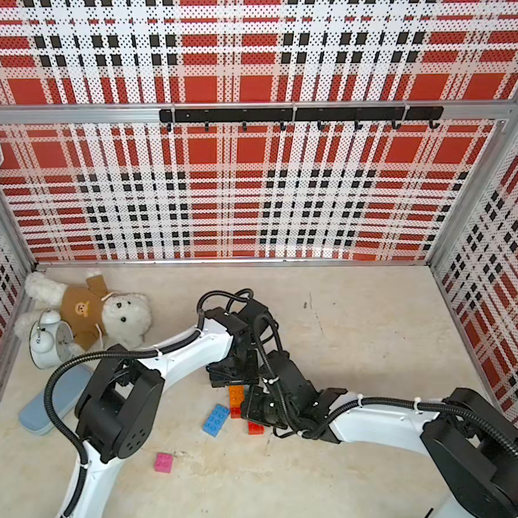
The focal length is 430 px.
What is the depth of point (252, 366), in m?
0.868
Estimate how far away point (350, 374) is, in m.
1.010
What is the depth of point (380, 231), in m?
1.208
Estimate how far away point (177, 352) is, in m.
0.606
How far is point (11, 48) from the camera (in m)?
0.829
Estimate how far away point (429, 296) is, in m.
1.180
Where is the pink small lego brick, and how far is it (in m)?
(163, 461), 0.862 m
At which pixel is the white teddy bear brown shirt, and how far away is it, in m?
(97, 317), 1.029 m
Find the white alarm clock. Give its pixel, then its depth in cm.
(50, 343), 92.8 cm
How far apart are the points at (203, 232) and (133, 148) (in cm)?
32.4
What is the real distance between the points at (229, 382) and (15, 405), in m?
0.500
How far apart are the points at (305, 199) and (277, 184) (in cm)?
9.4
